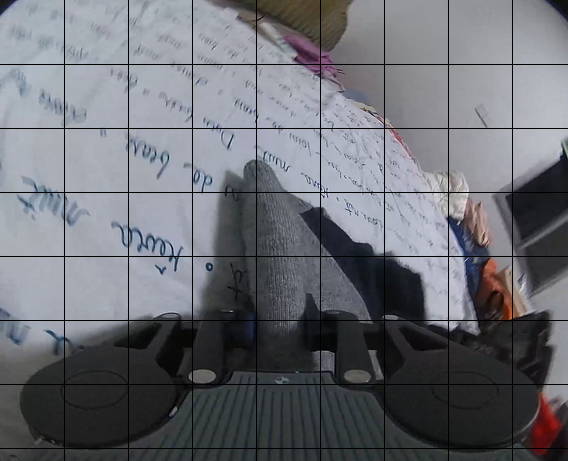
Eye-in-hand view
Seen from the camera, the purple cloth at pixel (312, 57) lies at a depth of 782 millimeters.
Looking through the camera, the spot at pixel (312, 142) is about 348 millimeters away.
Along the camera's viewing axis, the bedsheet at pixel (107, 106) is 140 millimeters out.
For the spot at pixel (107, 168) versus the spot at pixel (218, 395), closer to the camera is the spot at pixel (218, 395).
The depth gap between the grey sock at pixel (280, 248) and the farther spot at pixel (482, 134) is 1328 millimeters.
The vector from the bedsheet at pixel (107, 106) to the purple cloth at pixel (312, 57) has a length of 883 millimeters.
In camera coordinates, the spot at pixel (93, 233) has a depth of 105 millimeters.
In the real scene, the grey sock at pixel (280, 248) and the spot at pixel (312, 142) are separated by 252 millimeters, point to point.
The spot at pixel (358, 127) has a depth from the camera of 578 millimeters.
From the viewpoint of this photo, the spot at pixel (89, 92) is 132 millimeters away.
